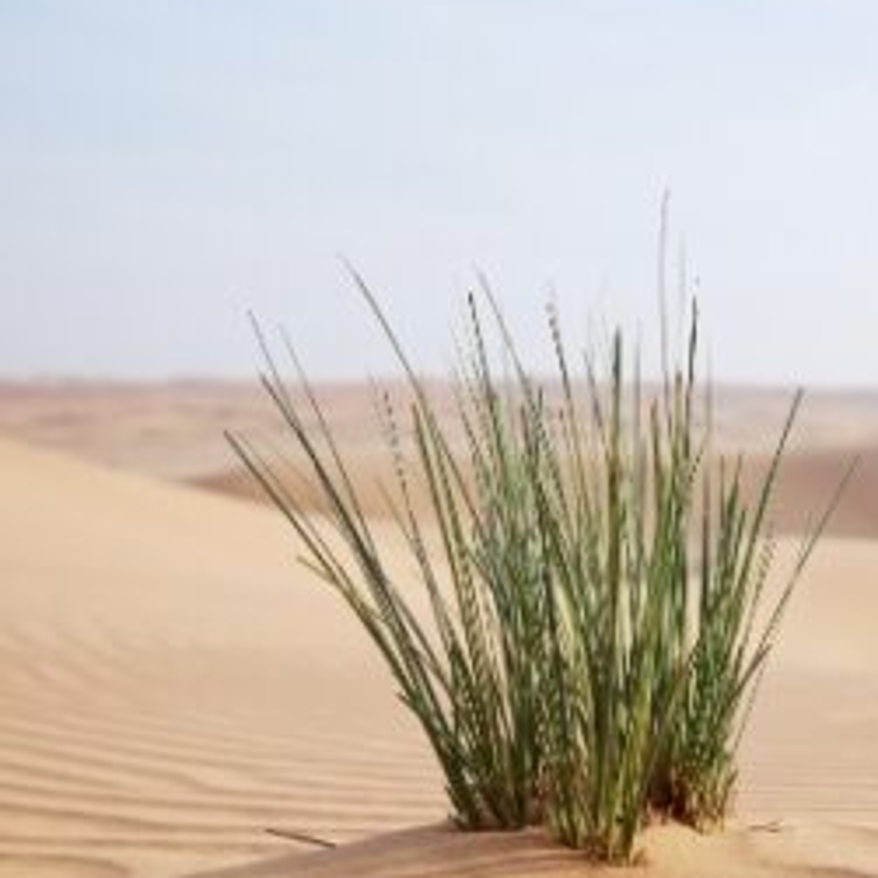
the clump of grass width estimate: 0.470 metres
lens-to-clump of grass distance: 1.140 metres
